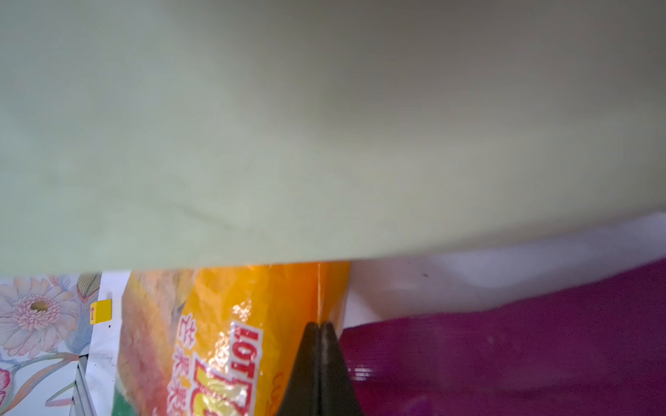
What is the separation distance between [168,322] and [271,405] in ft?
0.19

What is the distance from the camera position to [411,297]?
0.12 metres

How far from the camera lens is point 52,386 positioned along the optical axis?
43.5cm

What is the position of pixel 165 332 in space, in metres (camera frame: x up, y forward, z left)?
(-0.052, 0.110, 0.076)

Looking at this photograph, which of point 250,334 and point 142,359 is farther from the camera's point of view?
point 142,359

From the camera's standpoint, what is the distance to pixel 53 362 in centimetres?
42.9

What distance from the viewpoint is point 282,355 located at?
9.6 cm

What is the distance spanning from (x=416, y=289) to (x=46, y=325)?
0.63 m

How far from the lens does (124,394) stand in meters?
0.12

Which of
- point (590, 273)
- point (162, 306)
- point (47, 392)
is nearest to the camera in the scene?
point (590, 273)

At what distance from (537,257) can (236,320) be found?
11.7cm

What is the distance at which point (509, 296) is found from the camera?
105mm

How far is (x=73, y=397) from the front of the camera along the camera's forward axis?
0.45 meters

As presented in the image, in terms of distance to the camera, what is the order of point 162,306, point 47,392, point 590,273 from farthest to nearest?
point 47,392, point 162,306, point 590,273

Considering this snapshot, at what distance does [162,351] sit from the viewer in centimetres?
10.9

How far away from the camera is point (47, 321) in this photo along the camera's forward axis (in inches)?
16.13

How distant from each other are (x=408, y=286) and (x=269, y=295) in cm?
6.8

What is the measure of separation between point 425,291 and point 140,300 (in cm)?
14.3

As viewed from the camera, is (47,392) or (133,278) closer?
(133,278)

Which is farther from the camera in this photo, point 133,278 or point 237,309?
point 133,278

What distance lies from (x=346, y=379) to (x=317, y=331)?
0.067ft

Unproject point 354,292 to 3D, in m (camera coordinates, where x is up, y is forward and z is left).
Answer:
(-0.043, 0.141, -0.011)

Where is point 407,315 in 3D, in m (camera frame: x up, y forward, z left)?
(-0.048, 0.125, -0.035)
